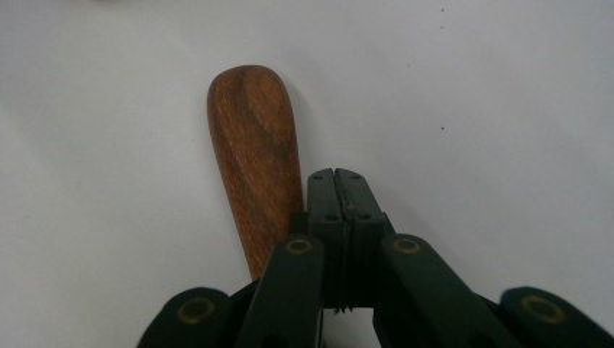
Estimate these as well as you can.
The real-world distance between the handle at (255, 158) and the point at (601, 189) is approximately 14.4 cm.
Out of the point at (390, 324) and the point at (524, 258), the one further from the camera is the point at (524, 258).
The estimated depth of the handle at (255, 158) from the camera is 9.2 cm.
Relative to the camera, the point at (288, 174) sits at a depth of 9.4 cm.
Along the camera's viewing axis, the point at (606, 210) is 13.0 cm out.
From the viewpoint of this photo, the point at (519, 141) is 13.2 cm away.
